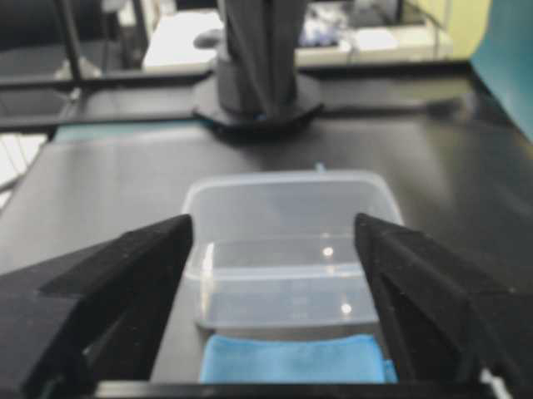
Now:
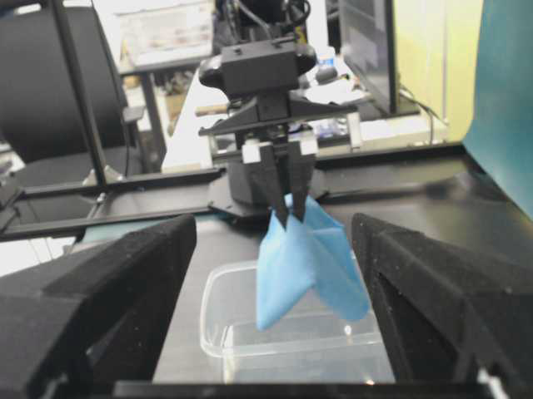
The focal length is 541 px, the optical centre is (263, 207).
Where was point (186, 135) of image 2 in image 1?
[171, 32]
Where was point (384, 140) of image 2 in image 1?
[385, 51]
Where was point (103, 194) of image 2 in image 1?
[78, 90]
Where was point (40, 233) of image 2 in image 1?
[10, 129]
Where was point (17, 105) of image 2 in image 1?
out of view
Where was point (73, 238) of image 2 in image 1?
[44, 136]
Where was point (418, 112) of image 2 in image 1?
[423, 22]
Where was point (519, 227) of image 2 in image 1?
[523, 156]
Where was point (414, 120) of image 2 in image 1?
[418, 30]
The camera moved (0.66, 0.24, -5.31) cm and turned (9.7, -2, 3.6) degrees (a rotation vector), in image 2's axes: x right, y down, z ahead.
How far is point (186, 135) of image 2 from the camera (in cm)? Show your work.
Same point in image 1: (171, 32)
Lens distortion: small
Without the rotation = (171, 32) rotated by (-9.7, 2, -3.6) degrees = (186, 135)
Shift in x = 186 − 186 = 0 px, too small to triangulate
Depth ≈ 134.7 cm
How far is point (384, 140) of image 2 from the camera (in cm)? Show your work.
Same point in image 1: (385, 51)
Lens distortion: small
Without the rotation = (385, 51) rotated by (-9.7, 2, -3.6) degrees = (393, 138)
Shift in x = 393 − 384 = 9 px, too small to triangulate
Depth ≈ 118.4 cm
